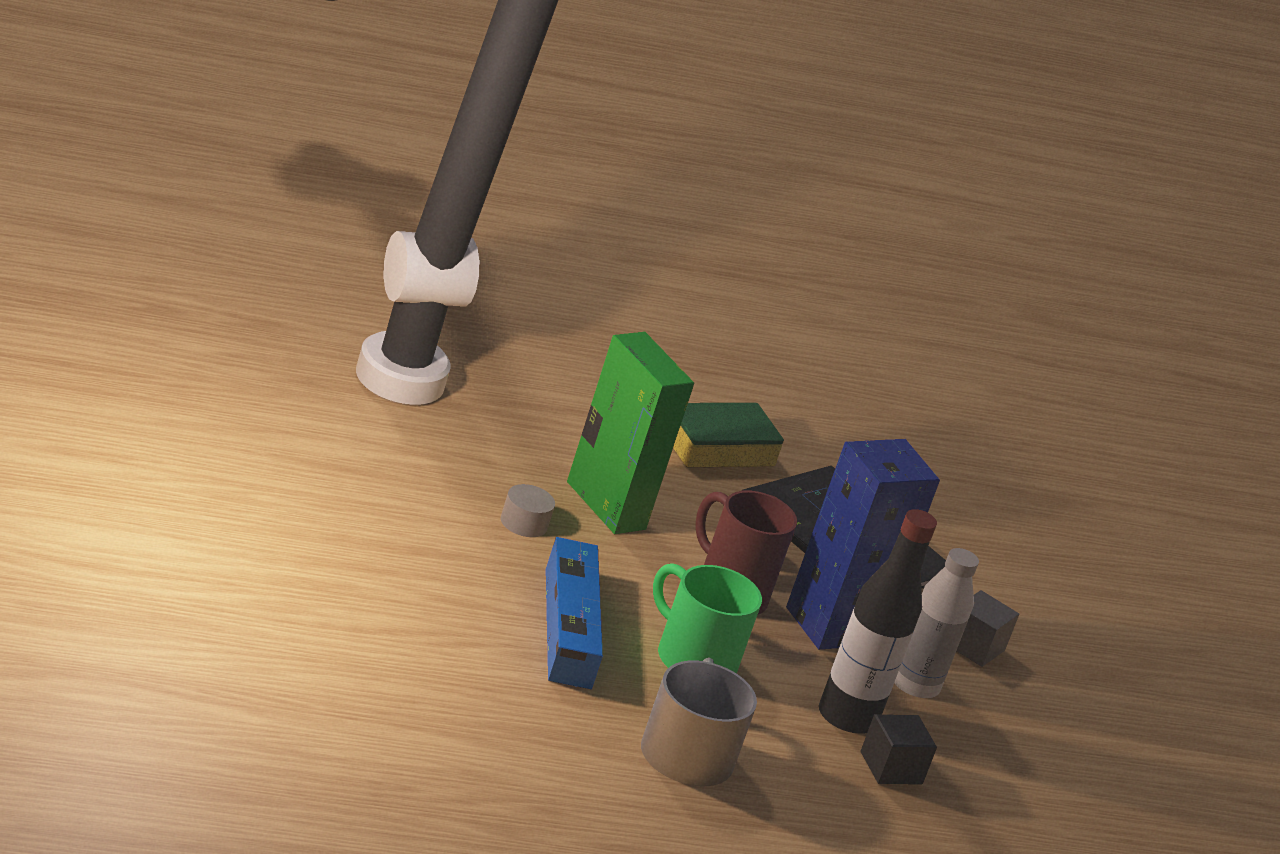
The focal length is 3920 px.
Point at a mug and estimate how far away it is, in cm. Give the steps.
Location: (698, 723)
Opposite edges: (677, 781), (719, 665)
Apparent size = √((719 - 677)² + (781 - 665)²) = 123 px
True size ≈ 11.8 cm
Distance from the camera = focal length · true size / apparent size = 3920 · 11.8 / 123 = 376.1 cm
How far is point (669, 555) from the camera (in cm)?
389.2
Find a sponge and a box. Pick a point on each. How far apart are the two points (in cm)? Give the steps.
Sponge: pixel (727, 436), depth ≈ 404.4 cm
Box: pixel (573, 613), depth ≈ 368.8 cm
Offset in the image plane ≈ 22.5 cm
Depth offset = 404.4 - 368.8 = 35.6 cm
Distance = √(offset in the image plane² + depth offset²) = √(22.5² + 35.6²) = 42.1 cm
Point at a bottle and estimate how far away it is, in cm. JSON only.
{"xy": [939, 626], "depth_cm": 375.8}
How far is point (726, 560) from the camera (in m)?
3.810
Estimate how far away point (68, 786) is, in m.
3.337
